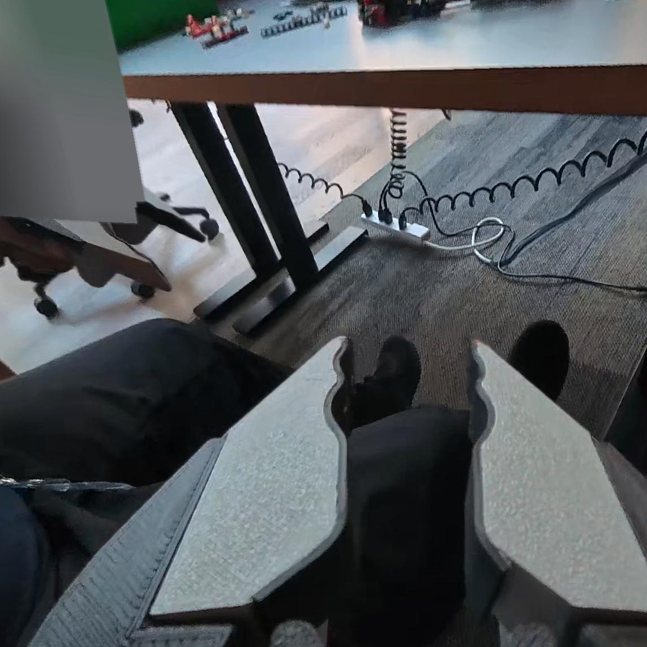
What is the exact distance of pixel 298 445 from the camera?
0.09m

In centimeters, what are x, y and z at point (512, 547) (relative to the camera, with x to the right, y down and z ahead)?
(3.0, 3.5, 6.3)

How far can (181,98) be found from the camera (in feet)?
2.24

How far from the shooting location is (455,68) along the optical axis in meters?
0.39

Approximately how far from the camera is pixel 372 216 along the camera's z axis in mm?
1559

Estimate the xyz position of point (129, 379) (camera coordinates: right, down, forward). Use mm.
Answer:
(-164, 55, 446)

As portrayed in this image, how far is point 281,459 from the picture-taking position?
8.9 cm

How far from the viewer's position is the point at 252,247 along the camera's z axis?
60.84 inches

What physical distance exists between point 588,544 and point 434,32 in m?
0.55

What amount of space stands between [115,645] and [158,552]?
14 mm

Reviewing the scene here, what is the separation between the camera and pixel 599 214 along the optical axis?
1295mm

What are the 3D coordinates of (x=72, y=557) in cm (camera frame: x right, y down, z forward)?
(-14.2, 13.9, 28.2)

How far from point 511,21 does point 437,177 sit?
1.35 m

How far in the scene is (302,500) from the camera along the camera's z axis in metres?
0.08

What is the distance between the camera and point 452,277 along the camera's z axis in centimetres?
128.6
